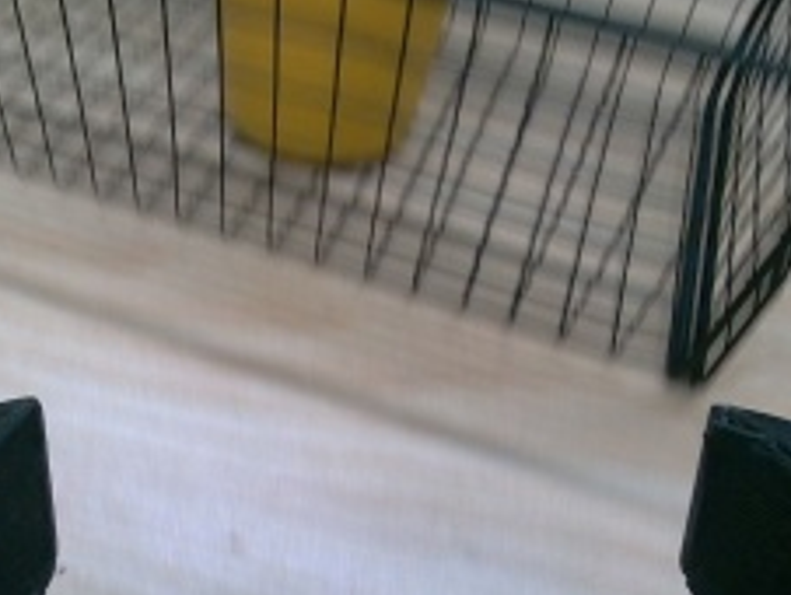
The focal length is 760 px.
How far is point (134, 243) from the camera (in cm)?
20.5
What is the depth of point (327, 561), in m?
0.153
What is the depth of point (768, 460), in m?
0.076
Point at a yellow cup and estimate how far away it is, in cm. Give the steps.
Pixel: (351, 61)
Edge pixels: (225, 78), (425, 78)
Span in pixels = 425 − 225 = 200 px
True span ≈ 5.6 cm
Depth = focal length × true span / span in pixels = 760 × 5.6 / 200 = 21.3 cm
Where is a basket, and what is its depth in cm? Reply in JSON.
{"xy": [642, 138], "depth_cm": 24.6}
